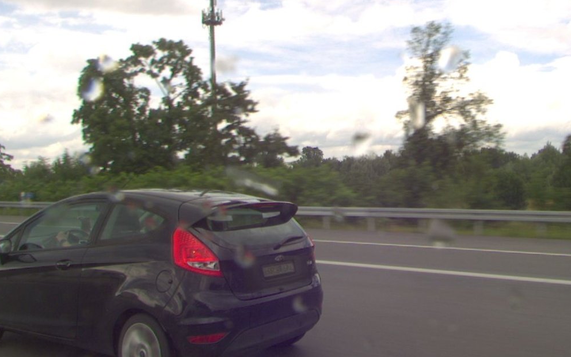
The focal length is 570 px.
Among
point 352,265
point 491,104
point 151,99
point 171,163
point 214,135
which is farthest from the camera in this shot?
point 151,99

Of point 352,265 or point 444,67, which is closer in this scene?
point 352,265

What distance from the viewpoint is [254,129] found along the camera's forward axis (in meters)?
39.0

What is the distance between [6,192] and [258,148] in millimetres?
18572

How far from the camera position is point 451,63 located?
39084 mm

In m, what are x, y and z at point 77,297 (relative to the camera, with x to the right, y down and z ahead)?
(-1.58, 0.88, 4.63)

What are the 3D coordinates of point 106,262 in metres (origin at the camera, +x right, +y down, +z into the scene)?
(-1.36, 0.62, 4.59)

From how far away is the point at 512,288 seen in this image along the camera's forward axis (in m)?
7.99

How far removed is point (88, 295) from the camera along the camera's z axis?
14.8 ft

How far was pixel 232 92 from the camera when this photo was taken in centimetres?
3813

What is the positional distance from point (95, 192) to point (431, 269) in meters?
28.0

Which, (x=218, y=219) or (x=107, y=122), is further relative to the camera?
(x=107, y=122)

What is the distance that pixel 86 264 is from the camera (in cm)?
463

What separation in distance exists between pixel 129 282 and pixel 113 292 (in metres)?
0.22

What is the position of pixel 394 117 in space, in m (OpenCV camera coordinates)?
(8.54, -4.60, 43.27)

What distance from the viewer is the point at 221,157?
119 feet

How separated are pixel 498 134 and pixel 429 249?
30.1 meters

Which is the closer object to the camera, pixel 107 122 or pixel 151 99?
pixel 107 122

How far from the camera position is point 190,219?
426 centimetres

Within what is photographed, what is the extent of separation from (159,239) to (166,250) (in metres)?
0.14

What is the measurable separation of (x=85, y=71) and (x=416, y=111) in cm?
2361

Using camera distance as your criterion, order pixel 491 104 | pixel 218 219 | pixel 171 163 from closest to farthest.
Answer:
pixel 218 219
pixel 491 104
pixel 171 163

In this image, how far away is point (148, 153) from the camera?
135 feet
